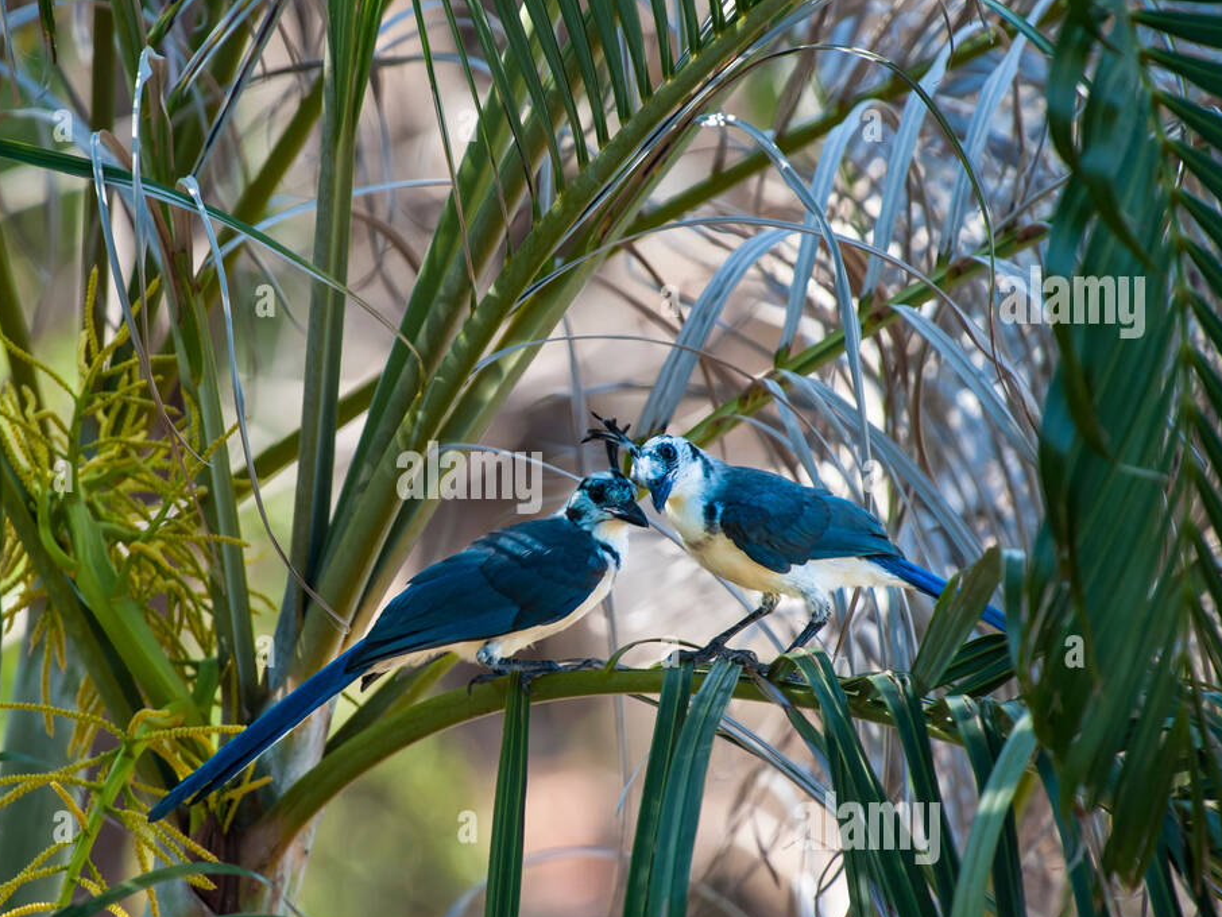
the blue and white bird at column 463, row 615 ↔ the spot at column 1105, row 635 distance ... 2 feet
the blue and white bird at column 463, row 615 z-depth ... 5 feet
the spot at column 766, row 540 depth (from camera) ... 5 feet
